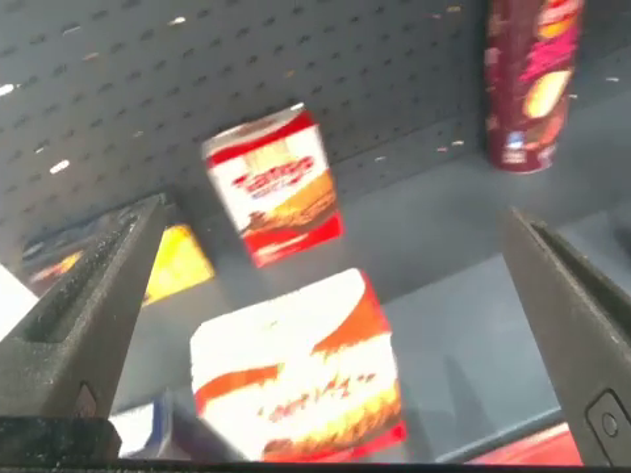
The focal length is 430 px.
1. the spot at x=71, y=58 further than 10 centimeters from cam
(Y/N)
Y
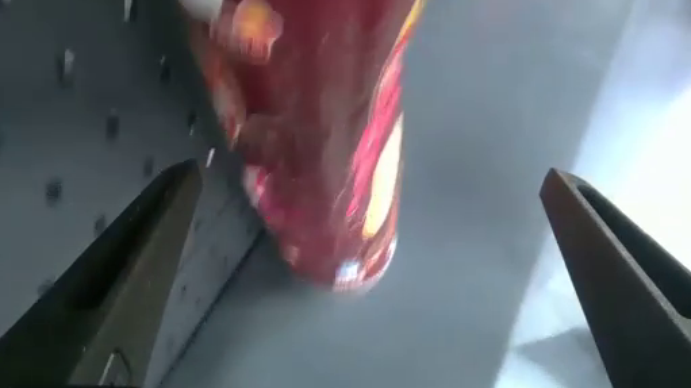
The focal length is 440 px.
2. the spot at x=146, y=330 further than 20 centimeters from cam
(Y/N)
N
